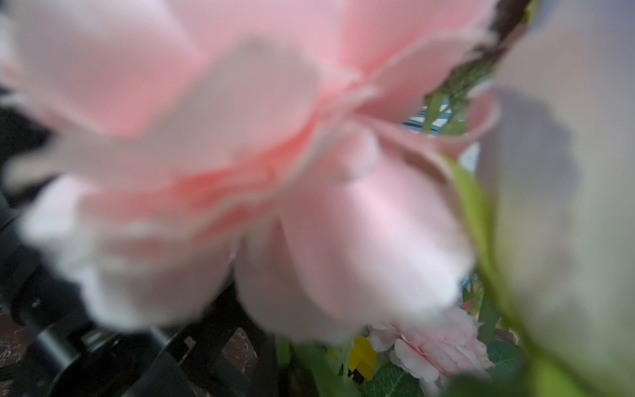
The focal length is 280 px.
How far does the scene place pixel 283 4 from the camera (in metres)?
0.043

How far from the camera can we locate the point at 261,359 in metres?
0.082

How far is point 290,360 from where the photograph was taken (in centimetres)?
8.1

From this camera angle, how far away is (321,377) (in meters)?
0.083
